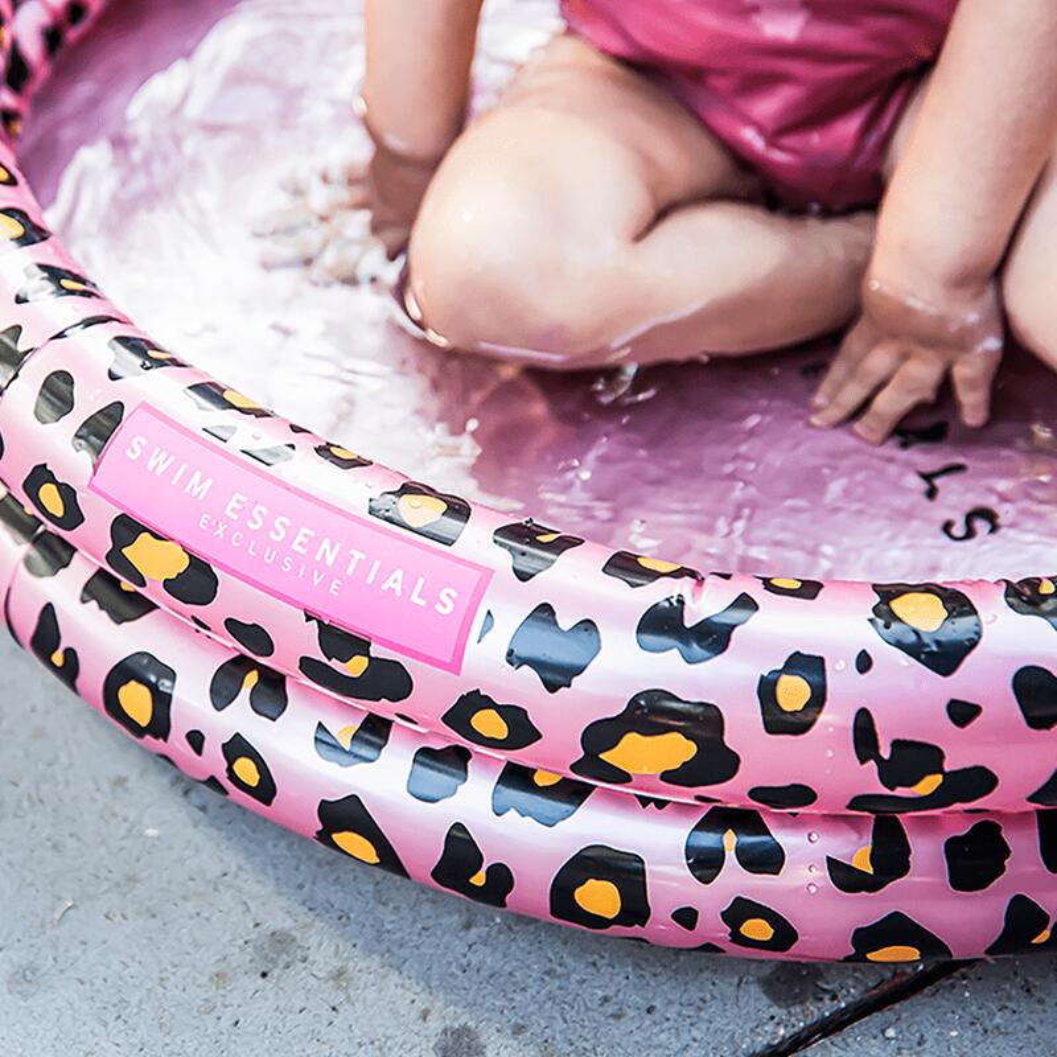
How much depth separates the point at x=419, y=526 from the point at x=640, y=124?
The point at x=640, y=124 is farther by 17.3 centimetres.
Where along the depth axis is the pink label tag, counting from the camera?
88.6 centimetres from the camera.
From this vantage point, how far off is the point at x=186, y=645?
Depth: 95.7 centimetres.
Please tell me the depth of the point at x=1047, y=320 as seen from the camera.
99.7 centimetres, roughly.
